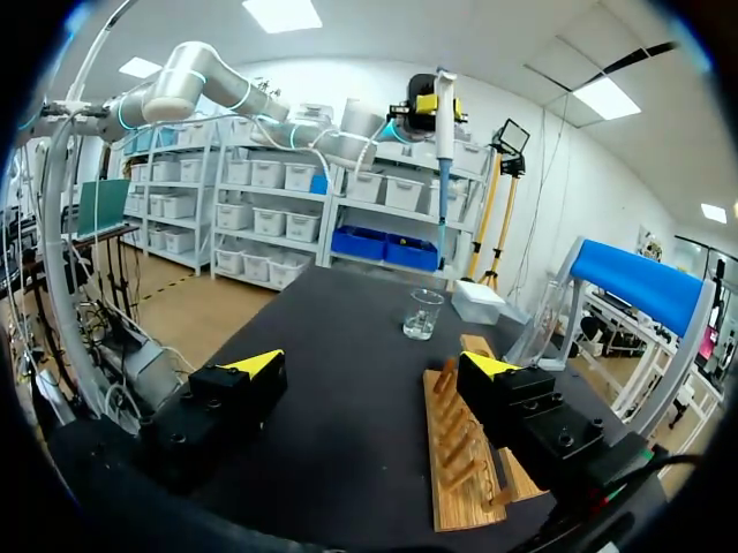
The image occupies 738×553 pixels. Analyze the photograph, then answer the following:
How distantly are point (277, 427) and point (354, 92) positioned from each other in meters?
2.714

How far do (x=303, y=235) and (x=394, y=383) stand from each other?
6.110 ft

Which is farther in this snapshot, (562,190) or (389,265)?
(562,190)

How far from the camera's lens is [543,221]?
87.43 inches

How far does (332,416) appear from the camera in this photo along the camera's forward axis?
0.240m

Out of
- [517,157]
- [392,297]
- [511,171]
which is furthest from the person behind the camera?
[511,171]

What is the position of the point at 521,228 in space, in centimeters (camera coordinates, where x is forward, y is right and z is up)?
(225.1, 159.1, 44.2)

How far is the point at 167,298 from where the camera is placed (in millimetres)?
1541

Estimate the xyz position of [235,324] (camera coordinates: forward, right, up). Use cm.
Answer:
(154.2, -100.8, -39.9)

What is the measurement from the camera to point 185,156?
2182mm

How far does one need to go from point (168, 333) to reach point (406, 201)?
6.615 ft

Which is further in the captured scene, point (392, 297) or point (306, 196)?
point (306, 196)

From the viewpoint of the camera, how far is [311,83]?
2017 millimetres

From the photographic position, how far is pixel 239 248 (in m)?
2.152

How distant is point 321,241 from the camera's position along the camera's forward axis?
6.350 feet

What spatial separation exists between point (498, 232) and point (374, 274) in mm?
1365

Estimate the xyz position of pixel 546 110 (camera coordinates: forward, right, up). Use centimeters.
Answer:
(184.9, 202.6, 188.3)

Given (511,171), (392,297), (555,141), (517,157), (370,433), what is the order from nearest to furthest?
1. (370,433)
2. (392,297)
3. (517,157)
4. (511,171)
5. (555,141)

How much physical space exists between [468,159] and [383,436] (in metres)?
1.930

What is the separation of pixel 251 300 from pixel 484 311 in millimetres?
1927

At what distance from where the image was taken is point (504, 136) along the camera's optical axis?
1.378 m

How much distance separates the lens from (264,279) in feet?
6.701

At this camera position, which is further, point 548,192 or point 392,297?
point 548,192
